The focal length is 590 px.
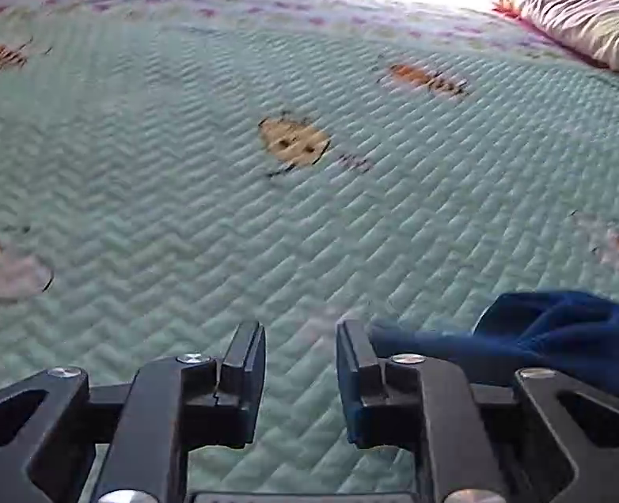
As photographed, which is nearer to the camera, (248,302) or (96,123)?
(248,302)

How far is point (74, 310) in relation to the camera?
13.01 inches

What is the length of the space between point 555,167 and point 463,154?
4.59 inches

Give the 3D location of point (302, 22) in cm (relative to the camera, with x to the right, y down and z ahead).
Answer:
(-1.0, -37.1, 91.2)

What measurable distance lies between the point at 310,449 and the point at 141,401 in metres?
0.211

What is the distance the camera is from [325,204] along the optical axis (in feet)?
1.549

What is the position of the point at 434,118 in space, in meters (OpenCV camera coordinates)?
(0.144, -0.152, 0.661)

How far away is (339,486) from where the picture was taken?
271 millimetres

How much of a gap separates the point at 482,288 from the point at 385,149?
0.202 meters

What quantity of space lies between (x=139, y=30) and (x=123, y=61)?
4.97 inches

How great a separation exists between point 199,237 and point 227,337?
0.097 m

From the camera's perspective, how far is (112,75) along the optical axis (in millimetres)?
616

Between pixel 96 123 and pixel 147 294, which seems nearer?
pixel 147 294

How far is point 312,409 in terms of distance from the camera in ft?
1.008

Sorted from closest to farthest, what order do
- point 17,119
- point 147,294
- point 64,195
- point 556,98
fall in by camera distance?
point 147,294
point 64,195
point 17,119
point 556,98

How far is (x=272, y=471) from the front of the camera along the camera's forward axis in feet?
0.891

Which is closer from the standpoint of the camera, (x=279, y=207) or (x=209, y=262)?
(x=209, y=262)

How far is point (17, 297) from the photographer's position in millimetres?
327

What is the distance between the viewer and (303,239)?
1.409ft

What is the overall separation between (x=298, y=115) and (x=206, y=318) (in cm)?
31.8

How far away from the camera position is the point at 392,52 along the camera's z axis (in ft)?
2.754

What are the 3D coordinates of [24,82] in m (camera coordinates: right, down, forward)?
(-0.306, -0.176, 0.565)

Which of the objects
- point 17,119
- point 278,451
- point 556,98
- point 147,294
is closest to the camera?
point 278,451
